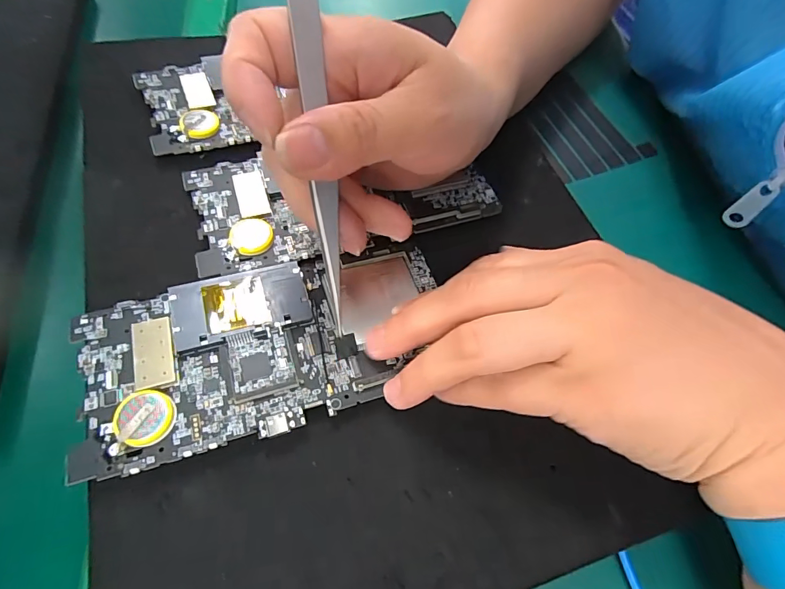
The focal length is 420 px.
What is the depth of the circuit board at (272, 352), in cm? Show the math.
Edges: (82, 377), (435, 282)
Physical size: about 15.7 cm
Size in pixels = sqrt((435 - 82)^2 + (377 - 282)^2) = 366 px
Distance from the camera = focal length * physical size / size in pixels = 420 * 15.7 / 366 = 18.0 cm
